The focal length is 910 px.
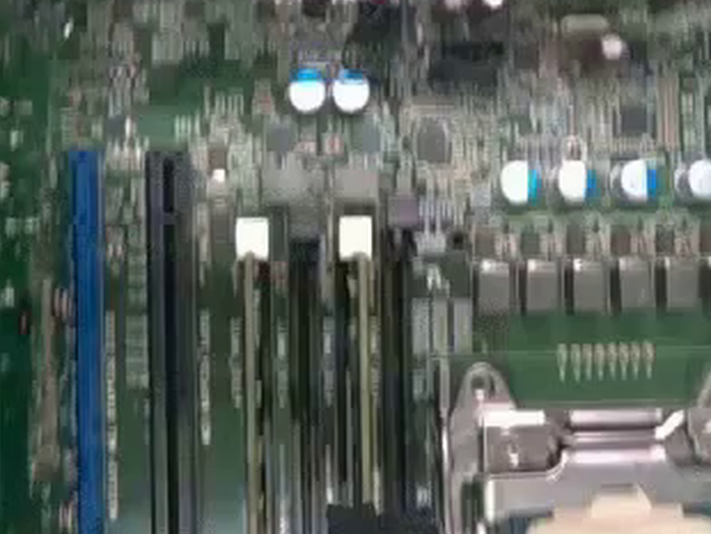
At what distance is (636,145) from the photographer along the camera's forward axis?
20.4 cm

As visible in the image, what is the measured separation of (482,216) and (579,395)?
1.77 inches

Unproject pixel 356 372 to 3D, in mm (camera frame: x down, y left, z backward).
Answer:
(23, 0, -200)

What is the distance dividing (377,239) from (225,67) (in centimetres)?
5.1

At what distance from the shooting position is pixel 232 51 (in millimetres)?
197

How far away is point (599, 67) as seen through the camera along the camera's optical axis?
0.665ft

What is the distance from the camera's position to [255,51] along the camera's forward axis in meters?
0.198

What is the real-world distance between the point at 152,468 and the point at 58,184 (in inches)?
2.59

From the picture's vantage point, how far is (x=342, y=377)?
200mm

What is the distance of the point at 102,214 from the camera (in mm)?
196

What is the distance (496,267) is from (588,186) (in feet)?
0.090

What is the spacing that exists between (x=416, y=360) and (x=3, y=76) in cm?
10.6

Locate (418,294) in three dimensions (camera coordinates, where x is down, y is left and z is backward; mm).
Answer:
(6, -14, -202)

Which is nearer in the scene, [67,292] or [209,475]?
[67,292]

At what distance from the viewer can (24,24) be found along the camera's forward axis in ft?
0.493

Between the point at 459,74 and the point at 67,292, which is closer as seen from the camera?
the point at 67,292

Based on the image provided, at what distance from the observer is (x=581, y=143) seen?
20.3 centimetres

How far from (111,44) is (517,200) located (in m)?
0.096

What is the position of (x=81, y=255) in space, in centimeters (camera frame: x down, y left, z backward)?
(-0.3, 5.8, -18.9)

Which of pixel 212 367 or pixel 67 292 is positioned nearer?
pixel 67 292

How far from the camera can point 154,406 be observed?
0.198m
